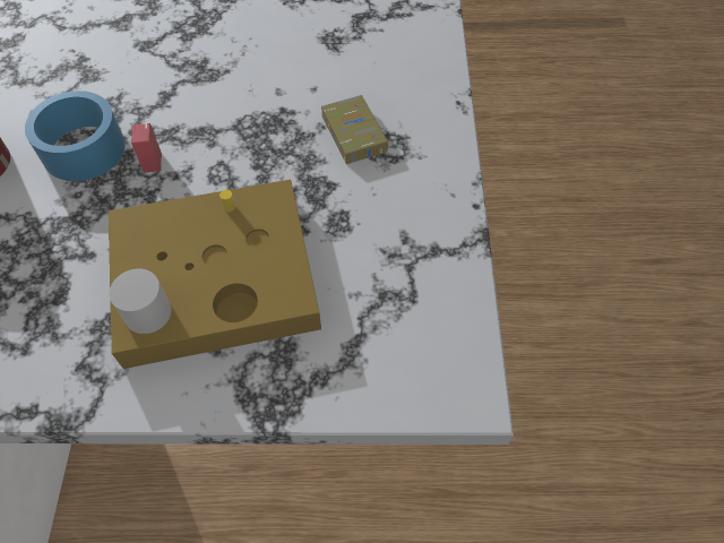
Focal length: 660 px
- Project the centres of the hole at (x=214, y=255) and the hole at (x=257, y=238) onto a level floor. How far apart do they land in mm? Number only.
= 46
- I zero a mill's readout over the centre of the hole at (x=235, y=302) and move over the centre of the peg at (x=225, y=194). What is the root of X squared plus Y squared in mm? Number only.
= 116
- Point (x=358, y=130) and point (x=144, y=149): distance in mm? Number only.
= 242
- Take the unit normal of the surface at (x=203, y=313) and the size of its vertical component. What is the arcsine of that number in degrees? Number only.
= 90
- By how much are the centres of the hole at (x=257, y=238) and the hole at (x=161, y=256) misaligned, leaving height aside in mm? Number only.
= 96
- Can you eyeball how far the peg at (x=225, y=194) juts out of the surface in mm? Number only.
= 21
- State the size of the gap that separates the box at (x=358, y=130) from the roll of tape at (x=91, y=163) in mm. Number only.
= 238
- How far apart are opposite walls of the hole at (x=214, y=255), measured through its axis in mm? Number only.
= 25
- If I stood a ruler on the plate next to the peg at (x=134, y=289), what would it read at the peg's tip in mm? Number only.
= 44
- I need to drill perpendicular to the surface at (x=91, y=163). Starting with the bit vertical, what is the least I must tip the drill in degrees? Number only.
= 90
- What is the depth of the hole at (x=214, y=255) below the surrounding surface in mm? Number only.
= 4
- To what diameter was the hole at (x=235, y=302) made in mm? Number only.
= 43
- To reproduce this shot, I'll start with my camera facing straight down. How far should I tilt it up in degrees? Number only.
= 32
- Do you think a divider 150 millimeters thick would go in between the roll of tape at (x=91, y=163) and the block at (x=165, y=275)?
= No.
